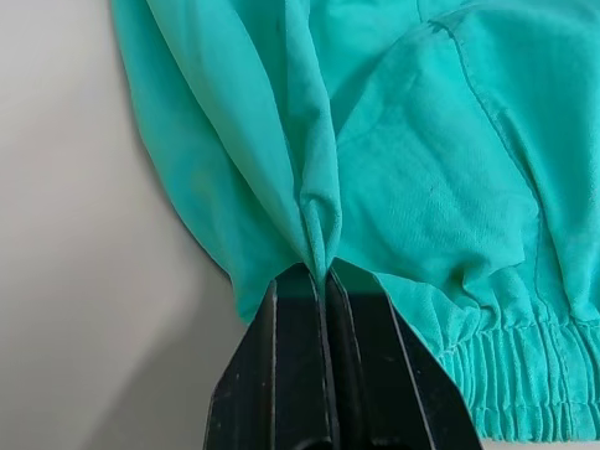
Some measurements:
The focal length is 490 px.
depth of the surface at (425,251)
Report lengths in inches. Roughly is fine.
5 inches.
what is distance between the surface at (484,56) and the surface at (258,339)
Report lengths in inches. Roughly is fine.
5 inches.
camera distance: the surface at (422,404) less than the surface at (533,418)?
Yes.
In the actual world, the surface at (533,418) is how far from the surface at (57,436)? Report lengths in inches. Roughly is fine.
4 inches.
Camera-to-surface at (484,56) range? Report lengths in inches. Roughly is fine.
6 inches.
